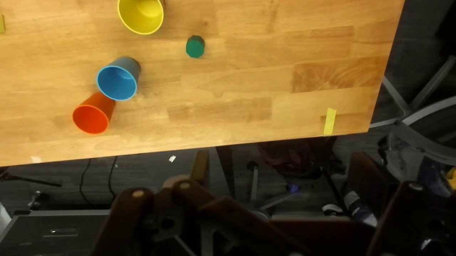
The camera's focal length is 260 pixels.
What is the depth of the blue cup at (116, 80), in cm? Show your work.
Actual span ~ 9.1 cm
Opposite edges: (113, 99), (121, 57)
Span in the image = sqrt((121 - 113)**2 + (99 - 57)**2) = 43 px
Distance = focal length * actual span / span in the image = 260 * 9.1 / 43 = 55.0 cm
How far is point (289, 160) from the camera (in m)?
1.311
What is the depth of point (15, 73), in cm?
59.0
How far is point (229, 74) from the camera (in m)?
0.613
